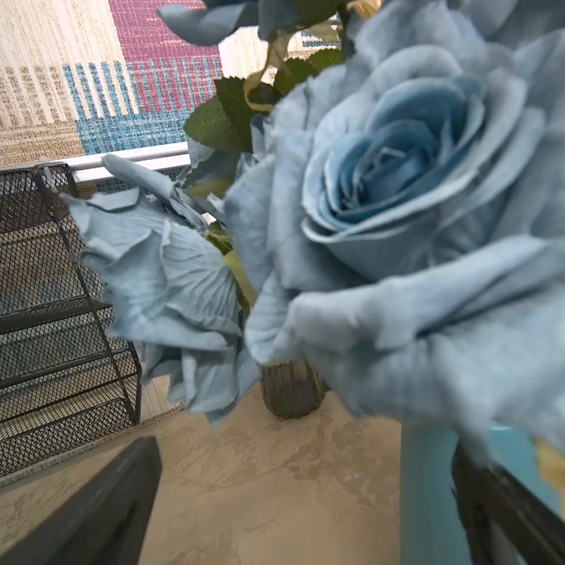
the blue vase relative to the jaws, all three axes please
right 67mm, down 104mm, forward 28mm
